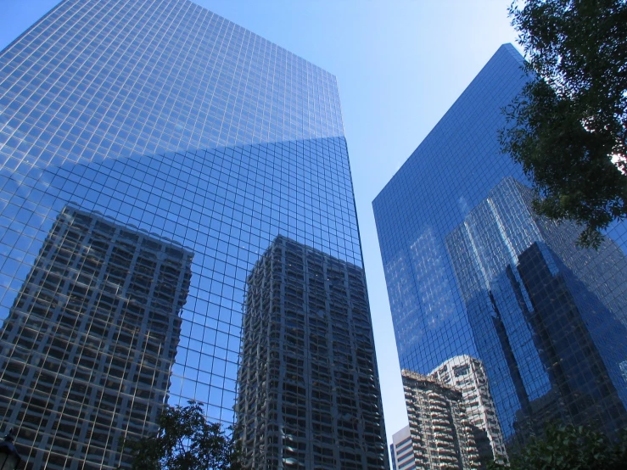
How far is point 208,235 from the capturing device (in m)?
51.3

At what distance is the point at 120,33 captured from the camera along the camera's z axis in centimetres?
7100

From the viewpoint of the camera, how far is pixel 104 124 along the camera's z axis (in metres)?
54.9

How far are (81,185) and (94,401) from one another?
66.5ft

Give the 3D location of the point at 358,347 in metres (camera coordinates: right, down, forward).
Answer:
(4.66, 11.65, 53.44)

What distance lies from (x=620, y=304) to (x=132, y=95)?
59.5m

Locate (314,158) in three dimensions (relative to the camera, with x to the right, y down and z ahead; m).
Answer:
(0.12, -11.09, 74.50)

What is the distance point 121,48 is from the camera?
2672 inches

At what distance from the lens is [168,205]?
5103 centimetres

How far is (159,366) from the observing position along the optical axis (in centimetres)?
3934

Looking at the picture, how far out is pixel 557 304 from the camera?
63.3 metres

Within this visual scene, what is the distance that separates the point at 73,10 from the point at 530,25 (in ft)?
224

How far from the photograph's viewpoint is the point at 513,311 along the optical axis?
70688 millimetres

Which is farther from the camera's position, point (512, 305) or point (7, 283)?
point (512, 305)

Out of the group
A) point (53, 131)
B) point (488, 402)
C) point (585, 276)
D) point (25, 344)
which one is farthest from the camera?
point (488, 402)

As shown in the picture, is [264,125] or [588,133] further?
[264,125]

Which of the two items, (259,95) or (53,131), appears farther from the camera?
(259,95)

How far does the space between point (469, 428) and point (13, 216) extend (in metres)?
63.0

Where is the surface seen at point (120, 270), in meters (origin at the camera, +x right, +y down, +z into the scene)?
(-16.12, 2.95, 43.16)

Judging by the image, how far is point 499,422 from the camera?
67.6 m

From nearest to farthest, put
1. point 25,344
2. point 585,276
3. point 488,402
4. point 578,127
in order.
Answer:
point 578,127, point 25,344, point 585,276, point 488,402

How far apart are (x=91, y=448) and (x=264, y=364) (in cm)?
1602

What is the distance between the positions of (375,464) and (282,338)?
1371 centimetres
